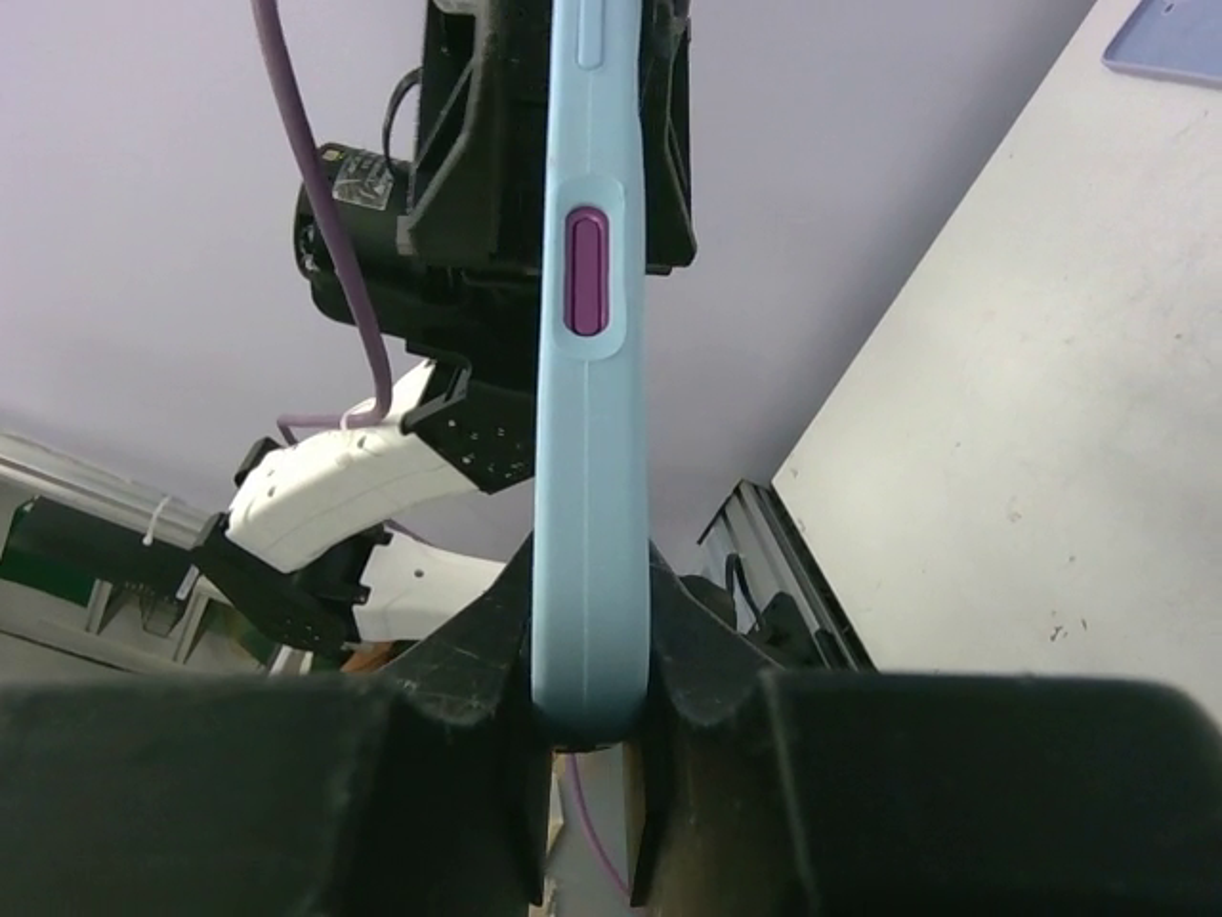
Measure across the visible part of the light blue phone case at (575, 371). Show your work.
True size ≈ 1.2 cm
Endpoints: (539, 371), (642, 371)
Size in pixels = 642 - 539 = 103 px
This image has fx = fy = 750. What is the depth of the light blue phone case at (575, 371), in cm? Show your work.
Distance = focal length × true size / size in pixels = 750 × 1.2 / 103 = 8.7 cm
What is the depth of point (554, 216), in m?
0.094
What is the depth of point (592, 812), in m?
0.820
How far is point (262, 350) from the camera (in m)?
0.706
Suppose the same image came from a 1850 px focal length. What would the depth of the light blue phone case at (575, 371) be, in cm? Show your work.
Distance = focal length × true size / size in pixels = 1850 × 1.2 / 103 = 21.6 cm
